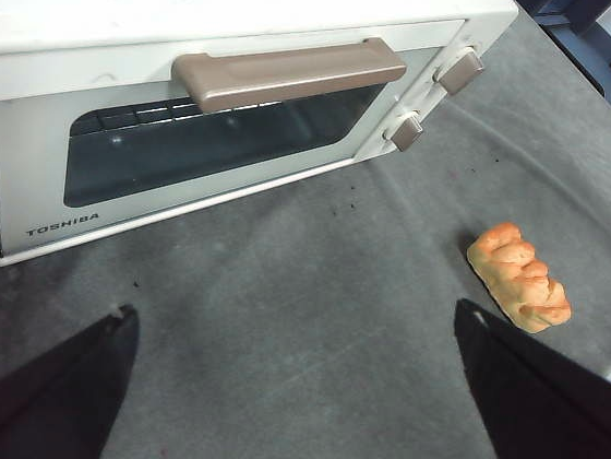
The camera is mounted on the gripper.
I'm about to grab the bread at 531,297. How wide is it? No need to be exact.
6 cm.
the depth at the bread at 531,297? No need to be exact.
45 cm.
